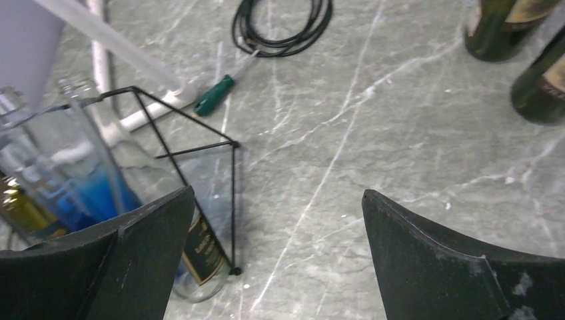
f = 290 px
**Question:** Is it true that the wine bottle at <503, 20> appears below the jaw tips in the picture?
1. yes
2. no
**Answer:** 2. no

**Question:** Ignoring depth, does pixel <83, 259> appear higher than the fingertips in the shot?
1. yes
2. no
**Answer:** 2. no

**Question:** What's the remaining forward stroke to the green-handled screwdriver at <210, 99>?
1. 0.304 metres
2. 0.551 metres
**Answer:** 1. 0.304 metres

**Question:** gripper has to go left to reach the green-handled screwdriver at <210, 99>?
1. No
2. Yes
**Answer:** 2. Yes

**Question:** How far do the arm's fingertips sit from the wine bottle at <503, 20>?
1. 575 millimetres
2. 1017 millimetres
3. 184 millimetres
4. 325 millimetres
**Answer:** 4. 325 millimetres

